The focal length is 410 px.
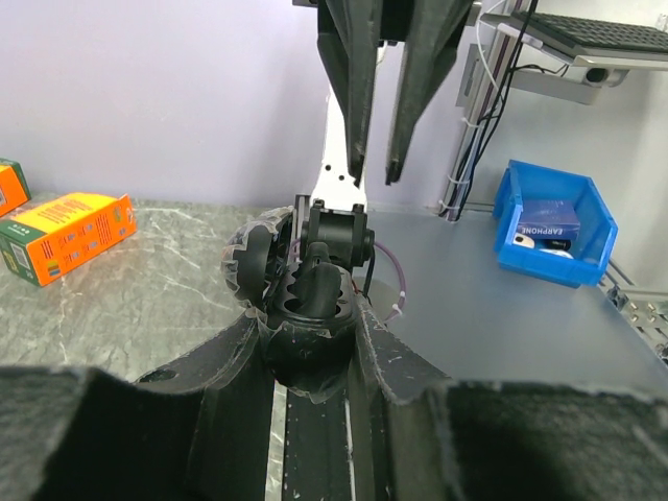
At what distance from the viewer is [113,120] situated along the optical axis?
0.705m

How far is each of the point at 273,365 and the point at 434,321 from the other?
1.592 feet

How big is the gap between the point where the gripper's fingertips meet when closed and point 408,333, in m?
0.412

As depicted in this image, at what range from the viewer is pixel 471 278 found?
654 mm

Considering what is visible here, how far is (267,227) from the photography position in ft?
0.365

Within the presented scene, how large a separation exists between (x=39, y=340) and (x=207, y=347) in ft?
1.613

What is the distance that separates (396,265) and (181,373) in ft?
1.929

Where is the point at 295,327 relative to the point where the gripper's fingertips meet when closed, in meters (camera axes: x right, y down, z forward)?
(-0.004, 0.001, -0.044)

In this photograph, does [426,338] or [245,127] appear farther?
[245,127]

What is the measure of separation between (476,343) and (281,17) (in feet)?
1.834

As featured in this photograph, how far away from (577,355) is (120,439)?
621 millimetres

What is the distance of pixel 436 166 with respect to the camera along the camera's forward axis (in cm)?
78.9

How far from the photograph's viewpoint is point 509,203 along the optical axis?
27.08 inches

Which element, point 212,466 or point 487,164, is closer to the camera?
point 212,466

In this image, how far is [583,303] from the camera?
0.636 meters

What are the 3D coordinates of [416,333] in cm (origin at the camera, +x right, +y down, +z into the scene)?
(11.1, 10.6, 53.9)

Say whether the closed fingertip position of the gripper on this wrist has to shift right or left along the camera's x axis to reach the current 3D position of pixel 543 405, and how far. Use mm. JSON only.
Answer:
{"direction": "right", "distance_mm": 23}

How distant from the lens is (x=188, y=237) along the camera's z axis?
66.5cm

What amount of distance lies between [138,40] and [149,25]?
31 millimetres

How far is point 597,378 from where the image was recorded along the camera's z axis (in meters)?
0.513

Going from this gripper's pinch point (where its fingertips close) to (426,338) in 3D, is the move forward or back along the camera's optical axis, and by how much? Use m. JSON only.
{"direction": "forward", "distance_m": 0.385}

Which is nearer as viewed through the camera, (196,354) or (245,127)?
(196,354)

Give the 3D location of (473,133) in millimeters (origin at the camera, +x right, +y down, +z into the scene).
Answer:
(248, -212, 719)

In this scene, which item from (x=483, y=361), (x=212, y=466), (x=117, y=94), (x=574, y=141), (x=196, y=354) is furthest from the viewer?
(x=574, y=141)

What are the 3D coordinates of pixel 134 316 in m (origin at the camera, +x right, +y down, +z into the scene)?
(-0.251, 0.080, 0.514)

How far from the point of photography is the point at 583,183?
76.6 cm

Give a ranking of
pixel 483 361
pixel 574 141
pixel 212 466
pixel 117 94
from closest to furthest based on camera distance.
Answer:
pixel 212 466 < pixel 483 361 < pixel 117 94 < pixel 574 141
